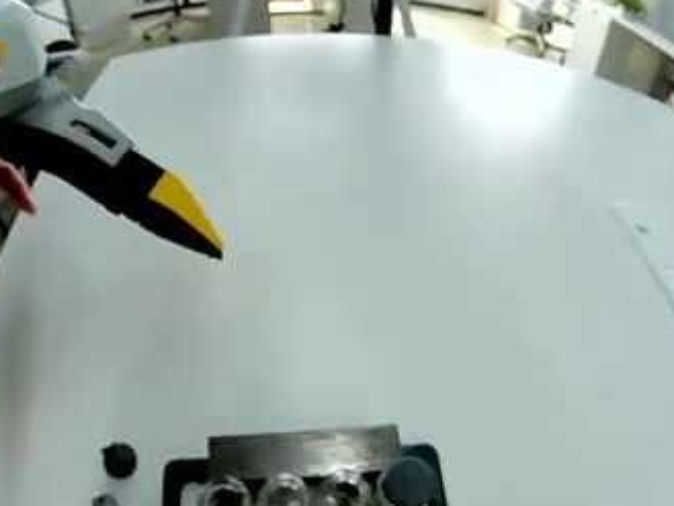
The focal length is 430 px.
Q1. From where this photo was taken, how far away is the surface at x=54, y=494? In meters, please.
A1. 0.164

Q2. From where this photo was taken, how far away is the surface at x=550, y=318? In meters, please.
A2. 0.284

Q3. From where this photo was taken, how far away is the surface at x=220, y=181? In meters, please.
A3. 0.353

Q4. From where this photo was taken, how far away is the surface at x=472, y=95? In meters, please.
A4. 0.539

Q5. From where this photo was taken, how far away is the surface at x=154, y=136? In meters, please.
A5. 0.407

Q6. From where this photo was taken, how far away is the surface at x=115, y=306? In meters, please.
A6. 0.255

